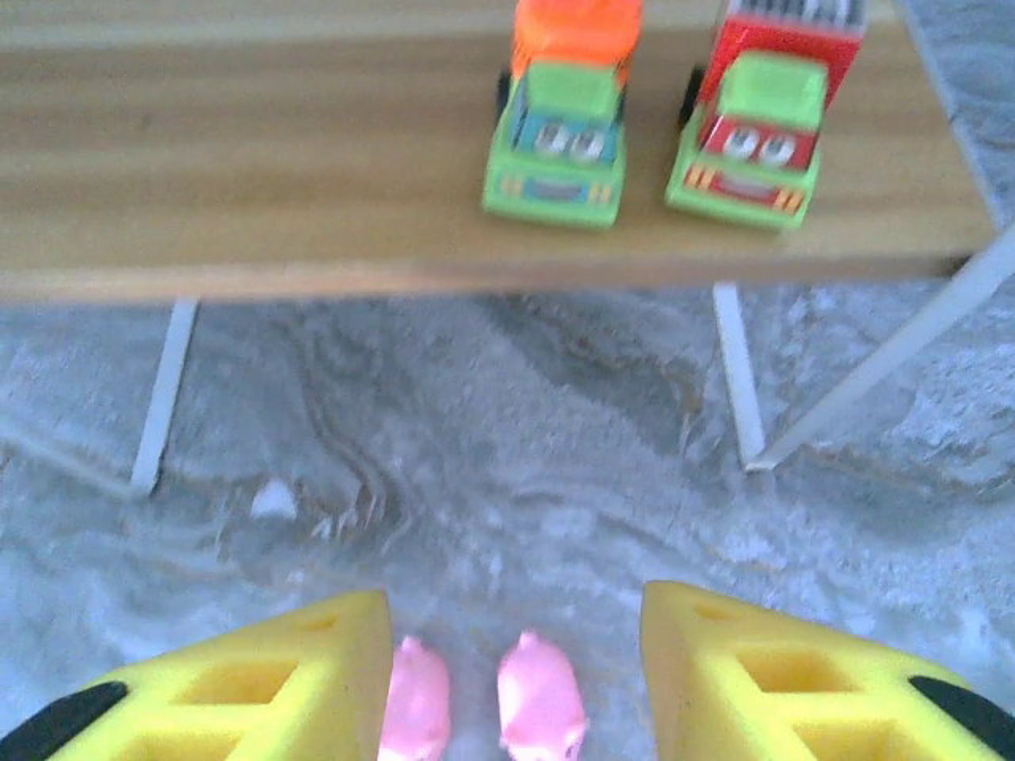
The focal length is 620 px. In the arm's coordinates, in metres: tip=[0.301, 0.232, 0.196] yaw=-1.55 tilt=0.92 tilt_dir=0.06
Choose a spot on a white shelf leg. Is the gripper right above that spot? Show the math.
White shelf leg: pixel (977, 281)
Where the gripper would land: (539, 667)
Offset right in the picture ≈ 0.105 m
Offset up in the picture ≈ 0.072 m
Picture right, in the arm's axes = (cos(yaw), sin(yaw)) = (cos(-1.55), sin(-1.55)) = (0.021, -1.000)
Picture up, in the arm's axes = (-sin(yaw), cos(yaw)) = (1.000, 0.021)
Move = offset right · picture right + offset up · picture up = 0.105 · (0.021, -1.000) + 0.072 · (1.000, 0.021) = (0.074, -0.103) m
New position = tip + move = (0.301, 0.232) + (0.074, -0.103) = (0.375, 0.129) m
Distance to move = √(0.074² + (-0.103)²) = 0.127 m
Lined up (within 0.02 m)? 0.127 ≥ 0.02, so no
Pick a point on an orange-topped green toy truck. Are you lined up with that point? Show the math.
Orange-topped green toy truck: pixel (559, 151)
Where the gripper would land: (539, 667)
Offset right in the picture ≈ 0.011 m
Offset up in the picture ≈ 0.087 m
Picture right, in the arm's axes = (cos(yaw), sin(yaw)) = (cos(-1.55), sin(-1.55)) = (0.021, -1.000)
Picture up, in the arm's axes = (-sin(yaw), cos(yaw)) = (1.000, 0.021)
Move = offset right · picture right + offset up · picture up = 0.011 · (0.021, -1.000) + 0.087 · (1.000, 0.021) = (0.087, -0.009) m
New position = tip + move = (0.301, 0.232) + (0.087, -0.009) = (0.388, 0.223) m
Distance to move = √(0.087² + (-0.009)²) = 0.087 m
Lined up (within 0.02 m)? 0.087 ≥ 0.02, so no
